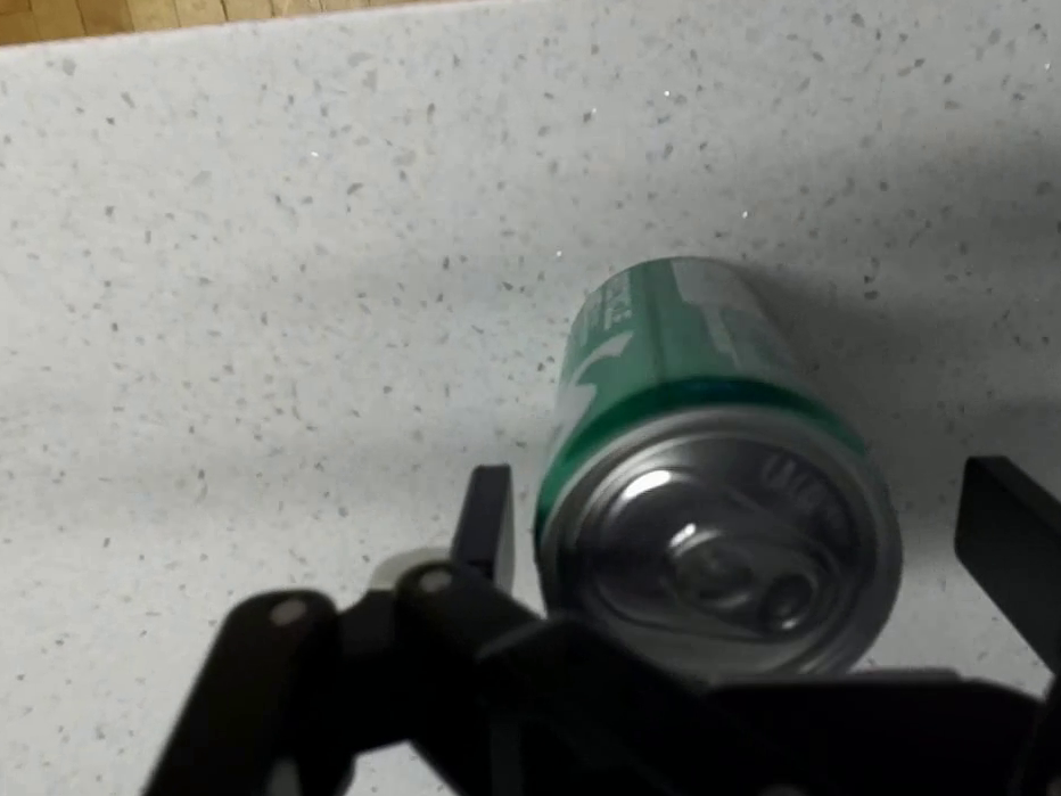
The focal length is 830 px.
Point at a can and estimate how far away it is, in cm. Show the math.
Pixel: (716, 533)
Opposite edges: (549, 439), (891, 504)
Size in pixels = sqrt((891 - 549)**2 + (504 - 439)**2) = 348 px
Physical size ~ 5.4 cm
Distance from the camera = focal length * physical size / size in pixels = 830 * 5.4 / 348 = 12.9 cm
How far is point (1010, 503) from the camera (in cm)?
14.0
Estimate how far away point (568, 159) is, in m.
0.202
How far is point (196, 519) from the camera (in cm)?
24.3
